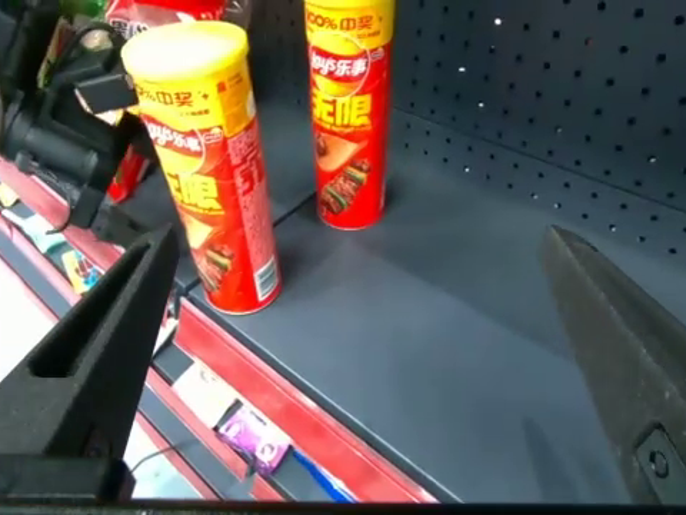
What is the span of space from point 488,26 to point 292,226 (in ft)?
0.810

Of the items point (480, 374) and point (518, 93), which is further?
point (518, 93)

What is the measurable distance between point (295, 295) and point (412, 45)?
272 millimetres

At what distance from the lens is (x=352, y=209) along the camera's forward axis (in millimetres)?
429

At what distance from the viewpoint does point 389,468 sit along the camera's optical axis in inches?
11.78

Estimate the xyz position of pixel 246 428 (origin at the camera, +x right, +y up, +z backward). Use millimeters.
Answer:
(-152, -268, -725)

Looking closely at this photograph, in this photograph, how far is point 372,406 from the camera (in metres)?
0.324

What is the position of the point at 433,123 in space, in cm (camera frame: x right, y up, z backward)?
(9.4, 13.9, -49.7)

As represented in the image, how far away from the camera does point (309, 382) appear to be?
1.106 feet

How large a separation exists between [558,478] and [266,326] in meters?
0.222

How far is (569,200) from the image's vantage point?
1.473ft

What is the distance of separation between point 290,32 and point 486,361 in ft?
1.442

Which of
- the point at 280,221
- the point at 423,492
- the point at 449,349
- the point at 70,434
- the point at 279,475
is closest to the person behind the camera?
the point at 70,434

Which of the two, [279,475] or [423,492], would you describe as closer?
[423,492]

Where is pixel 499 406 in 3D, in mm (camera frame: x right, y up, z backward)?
(106, -102, -326)

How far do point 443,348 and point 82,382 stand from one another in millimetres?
312

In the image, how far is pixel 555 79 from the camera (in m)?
0.400

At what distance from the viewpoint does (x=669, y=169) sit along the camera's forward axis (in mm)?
385

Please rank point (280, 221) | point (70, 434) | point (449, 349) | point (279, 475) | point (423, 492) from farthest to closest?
point (279, 475) → point (280, 221) → point (449, 349) → point (423, 492) → point (70, 434)

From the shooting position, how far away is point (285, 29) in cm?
56.6

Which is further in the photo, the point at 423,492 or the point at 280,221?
the point at 280,221

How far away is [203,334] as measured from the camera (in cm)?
37.9

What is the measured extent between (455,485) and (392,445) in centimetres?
4.3
